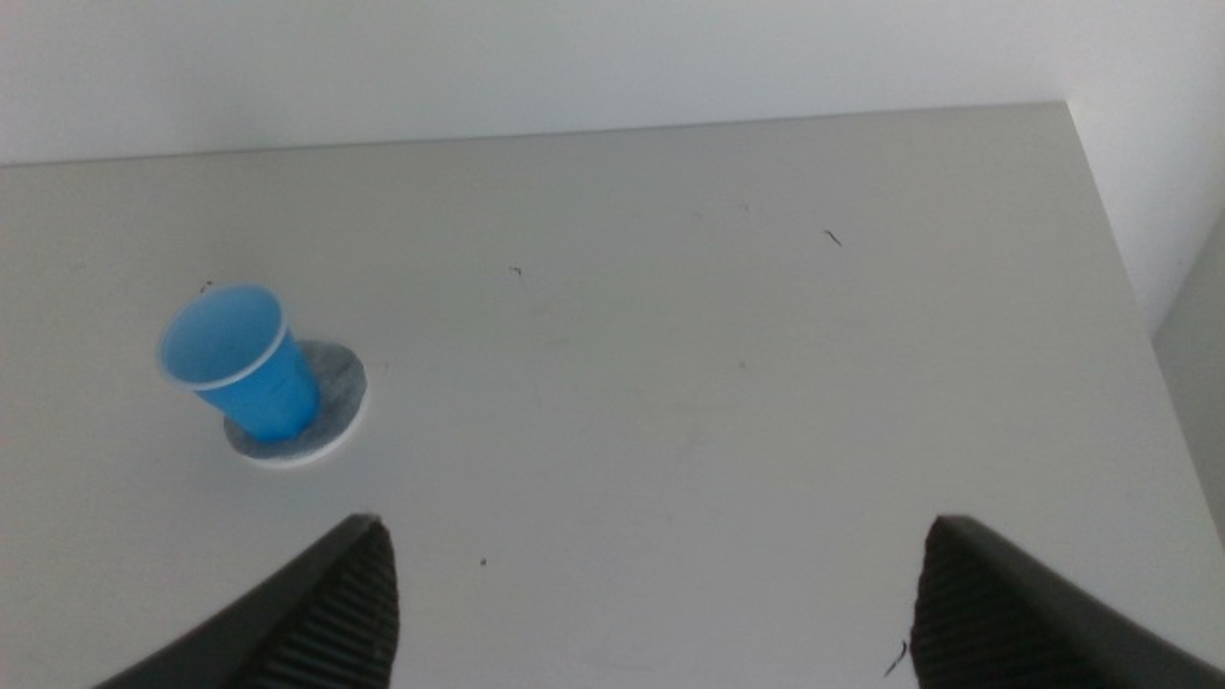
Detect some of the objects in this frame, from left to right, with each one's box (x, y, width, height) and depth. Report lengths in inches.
- blue plastic cup: [159, 285, 161, 157], 18.0 in
- gray round coaster: [224, 341, 144, 126], 21.3 in

